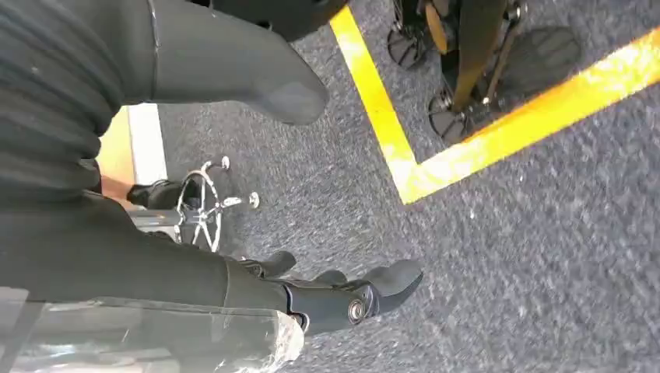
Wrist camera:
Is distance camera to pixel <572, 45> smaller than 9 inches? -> No.
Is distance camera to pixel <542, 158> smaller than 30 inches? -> Yes.
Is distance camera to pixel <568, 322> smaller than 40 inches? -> Yes.
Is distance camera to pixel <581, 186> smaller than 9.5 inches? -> No.
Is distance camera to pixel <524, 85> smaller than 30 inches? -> Yes.
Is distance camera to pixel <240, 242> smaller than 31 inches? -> No.
